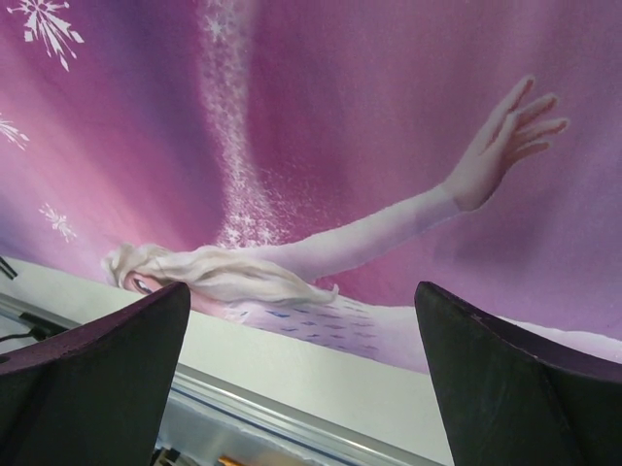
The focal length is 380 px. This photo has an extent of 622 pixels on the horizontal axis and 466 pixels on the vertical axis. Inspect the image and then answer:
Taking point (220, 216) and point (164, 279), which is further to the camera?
point (164, 279)

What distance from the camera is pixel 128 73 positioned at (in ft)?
0.498

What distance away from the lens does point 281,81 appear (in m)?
0.130

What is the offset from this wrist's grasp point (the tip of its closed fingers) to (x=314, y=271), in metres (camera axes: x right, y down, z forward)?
(0.006, -0.002, 0.050)

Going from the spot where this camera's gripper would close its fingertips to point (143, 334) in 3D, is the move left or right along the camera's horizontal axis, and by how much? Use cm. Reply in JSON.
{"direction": "left", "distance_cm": 4.3}

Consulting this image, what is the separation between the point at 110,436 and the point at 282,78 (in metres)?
0.115

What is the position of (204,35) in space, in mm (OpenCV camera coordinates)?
(-36, -68, 128)

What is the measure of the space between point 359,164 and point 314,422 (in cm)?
32.1

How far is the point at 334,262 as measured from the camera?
0.187 m

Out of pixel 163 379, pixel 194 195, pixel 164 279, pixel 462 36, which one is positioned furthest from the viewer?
pixel 164 279

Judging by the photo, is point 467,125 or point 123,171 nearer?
point 467,125

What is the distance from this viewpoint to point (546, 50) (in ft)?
0.315

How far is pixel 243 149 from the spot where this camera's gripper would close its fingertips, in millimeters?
62

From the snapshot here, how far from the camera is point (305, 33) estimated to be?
116mm

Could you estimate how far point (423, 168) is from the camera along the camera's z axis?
0.133 meters

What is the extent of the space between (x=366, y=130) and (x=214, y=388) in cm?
39.7

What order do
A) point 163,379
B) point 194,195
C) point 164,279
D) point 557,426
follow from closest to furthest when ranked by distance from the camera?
point 557,426, point 163,379, point 194,195, point 164,279

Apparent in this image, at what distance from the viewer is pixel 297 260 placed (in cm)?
19.8

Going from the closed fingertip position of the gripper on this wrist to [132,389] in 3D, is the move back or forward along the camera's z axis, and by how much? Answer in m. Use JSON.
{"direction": "back", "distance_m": 0.049}

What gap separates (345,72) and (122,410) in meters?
0.115

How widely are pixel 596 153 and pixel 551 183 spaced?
0.014m

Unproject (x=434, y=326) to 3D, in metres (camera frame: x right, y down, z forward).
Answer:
(0.042, 0.031, 0.129)

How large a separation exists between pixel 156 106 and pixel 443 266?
0.452 feet

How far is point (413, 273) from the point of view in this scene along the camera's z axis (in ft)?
0.556

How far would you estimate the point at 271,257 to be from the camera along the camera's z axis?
20.5 centimetres

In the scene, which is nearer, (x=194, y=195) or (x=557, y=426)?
(x=557, y=426)

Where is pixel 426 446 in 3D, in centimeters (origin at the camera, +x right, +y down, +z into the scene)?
(9.3, 17.0, 30.6)
